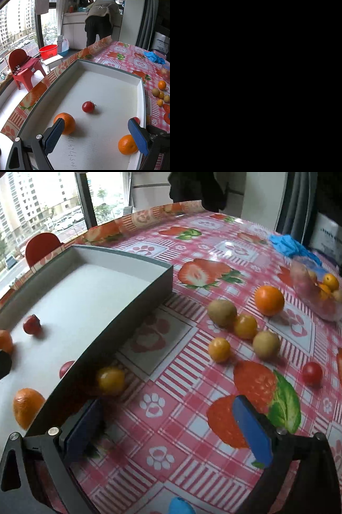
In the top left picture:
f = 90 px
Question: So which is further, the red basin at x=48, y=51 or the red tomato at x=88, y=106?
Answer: The red basin

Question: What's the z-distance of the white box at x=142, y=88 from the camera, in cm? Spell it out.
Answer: Twenty centimetres

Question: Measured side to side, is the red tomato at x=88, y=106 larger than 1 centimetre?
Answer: Yep

